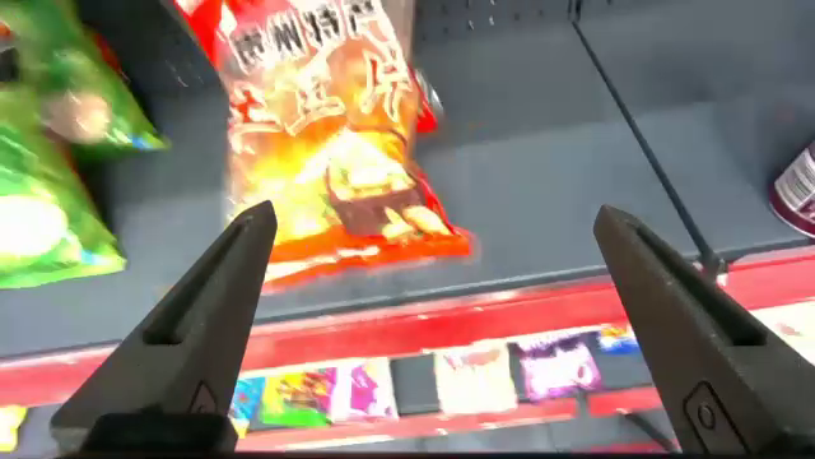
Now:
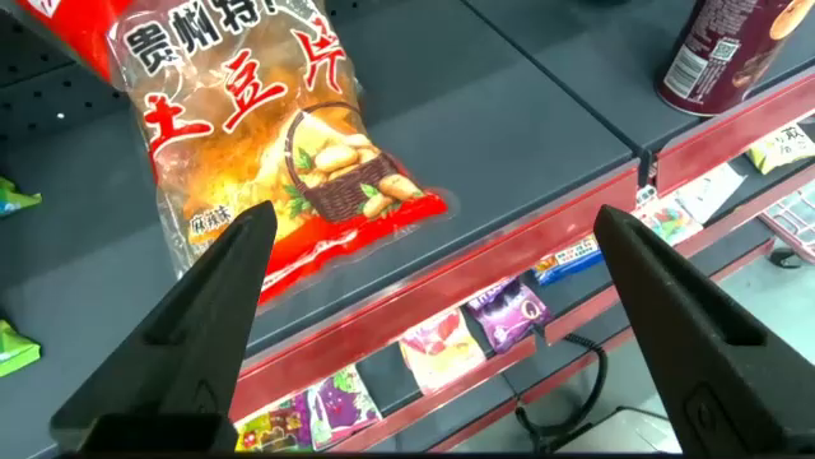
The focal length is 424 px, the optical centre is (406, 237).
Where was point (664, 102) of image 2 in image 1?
[770, 209]
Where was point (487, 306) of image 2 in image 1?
[535, 353]
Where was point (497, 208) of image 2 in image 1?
[519, 268]
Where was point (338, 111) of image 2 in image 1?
[387, 137]
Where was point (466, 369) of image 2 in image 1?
[493, 405]
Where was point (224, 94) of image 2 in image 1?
[296, 101]
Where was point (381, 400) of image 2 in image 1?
[402, 401]
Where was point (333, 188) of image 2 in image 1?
[359, 204]
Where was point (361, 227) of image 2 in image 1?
[380, 245]
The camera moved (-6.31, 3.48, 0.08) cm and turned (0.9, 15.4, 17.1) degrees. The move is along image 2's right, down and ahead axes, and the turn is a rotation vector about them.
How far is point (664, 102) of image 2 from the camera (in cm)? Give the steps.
Match in image 1: (770, 209)
Lens distortion: small
Without the rotation = (770, 209) rotated by (-0.9, -15.4, -17.1) degrees = (588, 146)
Parallax in x = 588 - 664 = -76 px
Pixels from centre = 588 - 406 = 182 px
Depth = (focal length × move right - pixels from centre × move ahead) / parallax = (424 × (-6.31) - 182 × 0.08) / (-76) = (-2675.44 - 14.56) / (-76) = -2690 / (-76) = 35.4 cm
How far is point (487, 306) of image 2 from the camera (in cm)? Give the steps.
Match in image 1: (535, 353)
Lens distortion: small
Without the rotation = (535, 353) rotated by (-0.9, -15.4, -17.1) degrees = (447, 329)
Parallax in x = 447 - 487 = -40 px
Pixels from centre = 447 - 406 = 41 px
Depth = (focal length × move right - pixels from centre × move ahead) / parallax = (424 × (-6.31) - 41 × 0.08) / (-40) = (-2675.44 - 3.28) / (-40) = -2678.72 / (-40) = 67.0 cm
